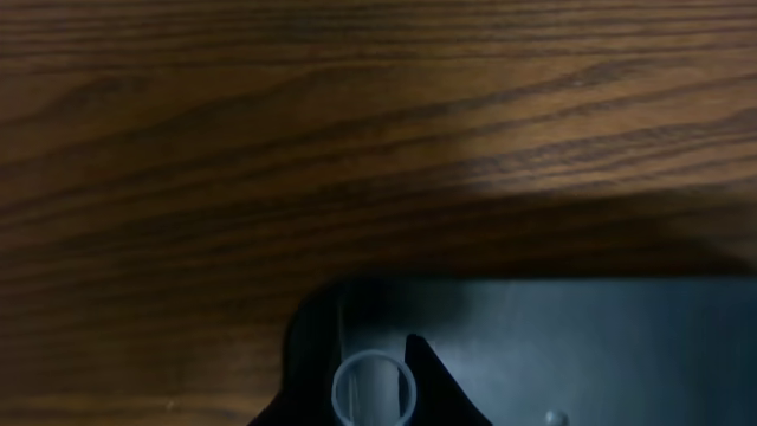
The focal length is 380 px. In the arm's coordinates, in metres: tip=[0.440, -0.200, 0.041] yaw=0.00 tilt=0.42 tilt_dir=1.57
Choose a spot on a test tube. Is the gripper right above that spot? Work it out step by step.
Test tube: pixel (373, 392)
Where the gripper would land: (373, 307)
Error right in the image ≈ 0.001 m
Error up in the image ≈ -0.029 m
Image right, in the arm's axes = (cos(yaw), sin(yaw)) = (cos(0.00), sin(0.00)) = (1.000, 0.000)
Image up, in the arm's axes = (-sin(yaw), cos(yaw)) = (0.000, 1.000)
Move = error right * image right + error up * image up = 0.001 * (1.000, 0.000) + (-0.029) * (0.000, 1.000) = (0.001, -0.029) m
New position = tip + move = (0.440, -0.200) + (0.001, -0.029) = (0.441, -0.229) m
Length of the move = sqrt(0.001^2 + (-0.029)^2) = 0.029 m
Lined up (within 0.02 m)? 0.029 >= 0.02, so no
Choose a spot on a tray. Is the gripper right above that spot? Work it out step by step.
Tray: pixel (615, 343)
Where the gripper would land: (373, 307)
Error right in the image ≈ 0.089 m
Error up in the image ≈ -0.011 m
Image right, in the arm's axes = (cos(yaw), sin(yaw)) = (cos(0.00), sin(0.00)) = (1.000, 0.000)
Image up, in the arm's axes = (-sin(yaw), cos(yaw)) = (0.000, 1.000)
Move = error right * image right + error up * image up = 0.089 * (1.000, 0.000) + (-0.011) * (0.000, 1.000) = (0.089, -0.011) m
New position = tip + move = (0.440, -0.200) + (0.089, -0.011) = (0.529, -0.211) m
Length of the move = sqrt(0.089^2 + (-0.011)^2) = 0.090 m
Lined up (within 0.02 m)? 0.090 >= 0.02, so no
